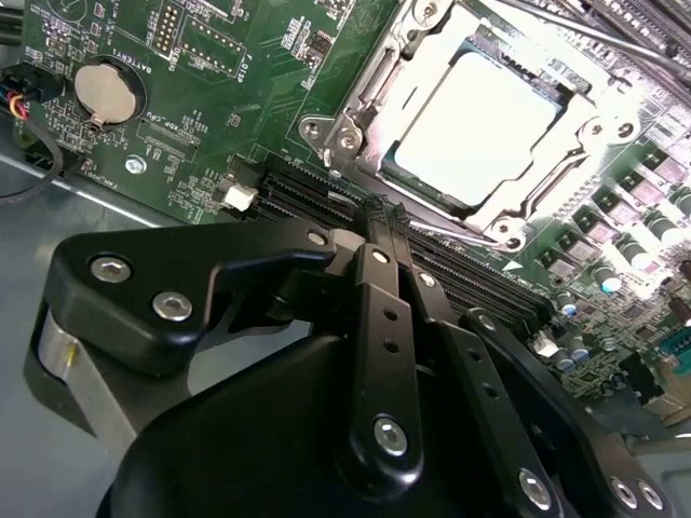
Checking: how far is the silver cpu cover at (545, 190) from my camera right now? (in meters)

0.158

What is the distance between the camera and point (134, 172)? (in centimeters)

16.3

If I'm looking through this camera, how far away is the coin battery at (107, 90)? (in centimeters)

14.1

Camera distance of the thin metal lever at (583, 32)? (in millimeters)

129

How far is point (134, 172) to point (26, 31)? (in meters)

0.053

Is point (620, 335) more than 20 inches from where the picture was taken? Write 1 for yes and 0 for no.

0

